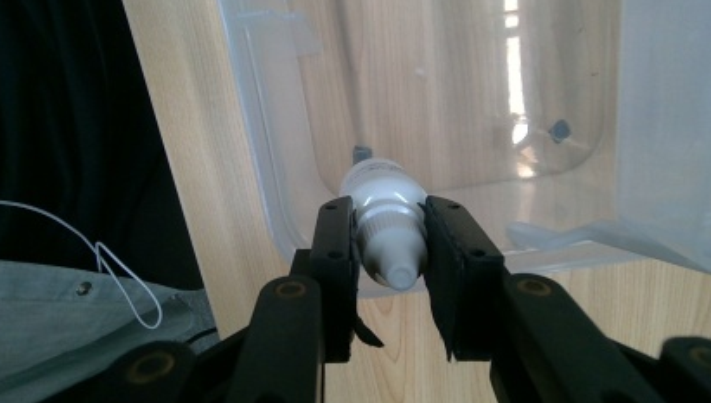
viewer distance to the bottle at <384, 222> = 0.095 m
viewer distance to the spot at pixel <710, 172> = 0.231 m
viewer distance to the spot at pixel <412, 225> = 0.096 m
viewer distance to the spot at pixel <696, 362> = 0.053 m
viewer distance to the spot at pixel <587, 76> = 0.215 m
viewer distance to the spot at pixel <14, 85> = 0.207 m
